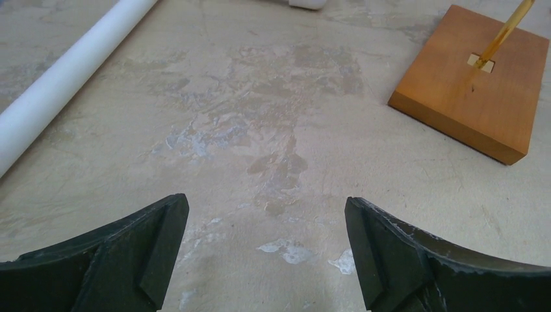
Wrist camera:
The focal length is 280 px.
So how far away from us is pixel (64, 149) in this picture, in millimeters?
217 millimeters
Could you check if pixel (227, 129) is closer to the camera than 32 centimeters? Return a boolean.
true
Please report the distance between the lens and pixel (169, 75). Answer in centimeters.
27.3 centimeters
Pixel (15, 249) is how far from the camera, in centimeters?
17.4 centimeters
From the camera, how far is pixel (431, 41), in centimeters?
30.8 centimeters
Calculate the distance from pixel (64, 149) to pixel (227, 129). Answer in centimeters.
12.8 centimeters
